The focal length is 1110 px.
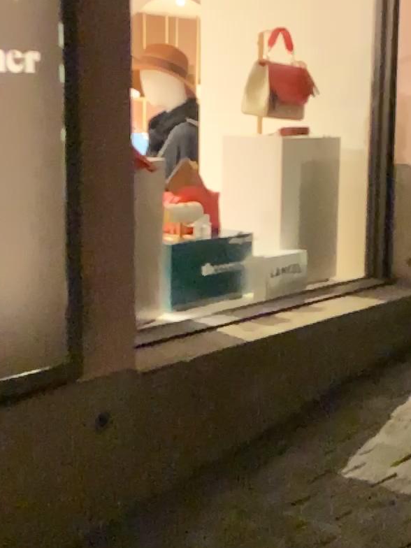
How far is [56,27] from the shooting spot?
231cm

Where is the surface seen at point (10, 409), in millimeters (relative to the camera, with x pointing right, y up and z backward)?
(-399, -280, -2322)

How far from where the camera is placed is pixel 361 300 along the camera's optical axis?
3403 millimetres

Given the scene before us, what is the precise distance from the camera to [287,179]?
12.1ft

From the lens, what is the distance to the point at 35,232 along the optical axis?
7.61 feet

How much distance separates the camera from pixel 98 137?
2.42m

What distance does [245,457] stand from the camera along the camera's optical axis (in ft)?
9.40

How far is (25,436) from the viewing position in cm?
236

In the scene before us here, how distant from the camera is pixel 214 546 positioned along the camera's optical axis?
7.97ft

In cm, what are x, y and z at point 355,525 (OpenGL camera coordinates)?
(34, -57, -247)

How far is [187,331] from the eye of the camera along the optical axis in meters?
2.94
